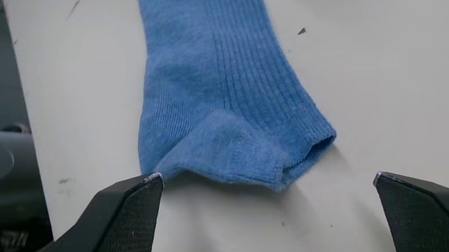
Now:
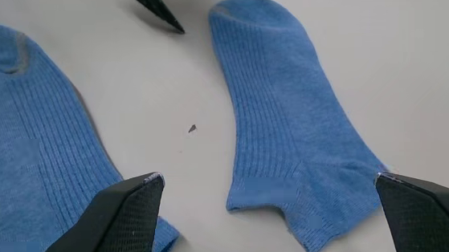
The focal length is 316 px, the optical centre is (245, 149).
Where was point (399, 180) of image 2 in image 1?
on the gripper
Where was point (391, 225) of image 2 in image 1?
on the gripper
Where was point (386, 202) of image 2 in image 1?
on the gripper
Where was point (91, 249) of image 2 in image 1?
on the gripper
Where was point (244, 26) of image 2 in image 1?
out of view
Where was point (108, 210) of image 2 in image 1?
on the gripper
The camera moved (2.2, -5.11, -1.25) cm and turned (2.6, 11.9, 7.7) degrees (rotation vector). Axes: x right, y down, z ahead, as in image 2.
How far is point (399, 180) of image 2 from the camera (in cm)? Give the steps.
Match in image 1: it moves with the camera, so can't triangulate
Depth by eye ≈ 8.9 cm
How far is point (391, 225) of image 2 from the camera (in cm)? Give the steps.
Match in image 1: it moves with the camera, so can't triangulate
Depth by eye ≈ 9.3 cm
